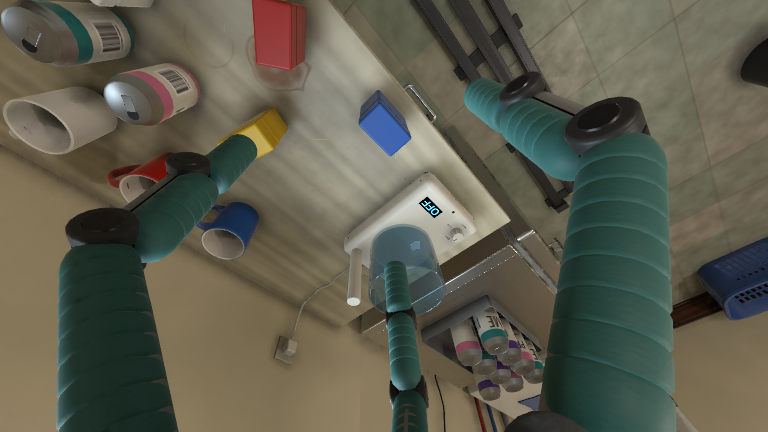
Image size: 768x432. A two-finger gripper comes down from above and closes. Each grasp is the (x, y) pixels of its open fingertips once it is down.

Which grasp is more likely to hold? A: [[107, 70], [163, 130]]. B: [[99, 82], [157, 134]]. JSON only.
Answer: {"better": "A", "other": "slips"}

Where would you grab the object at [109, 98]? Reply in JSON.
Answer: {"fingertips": [[121, 62], [169, 127]]}

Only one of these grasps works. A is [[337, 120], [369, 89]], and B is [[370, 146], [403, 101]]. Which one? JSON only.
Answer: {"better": "B", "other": "misses"}

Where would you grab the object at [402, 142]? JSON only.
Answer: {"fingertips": [[364, 143], [404, 102]]}

